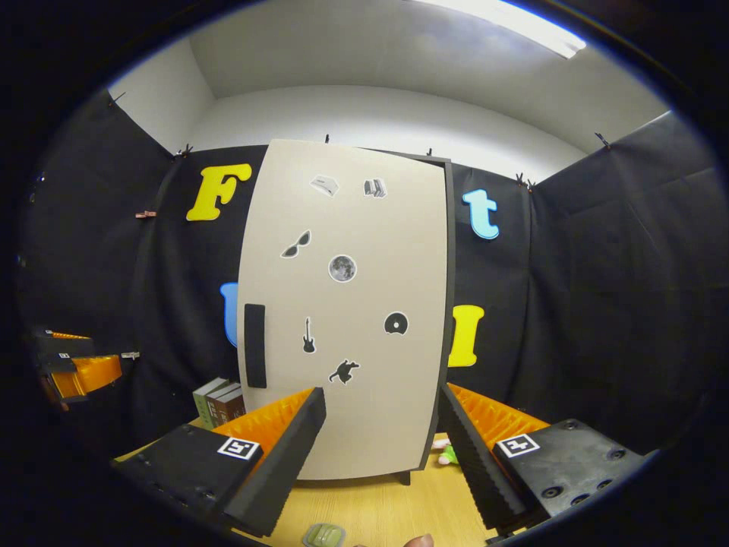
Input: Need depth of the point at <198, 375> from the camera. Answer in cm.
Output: 56.0 centimetres
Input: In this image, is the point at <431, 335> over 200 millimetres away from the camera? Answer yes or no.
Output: yes
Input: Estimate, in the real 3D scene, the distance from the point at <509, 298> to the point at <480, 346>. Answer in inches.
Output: 11.5 inches
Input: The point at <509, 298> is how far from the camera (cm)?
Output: 98.8 centimetres
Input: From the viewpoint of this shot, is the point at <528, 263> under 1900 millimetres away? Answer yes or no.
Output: yes
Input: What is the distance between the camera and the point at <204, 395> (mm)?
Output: 422 millimetres
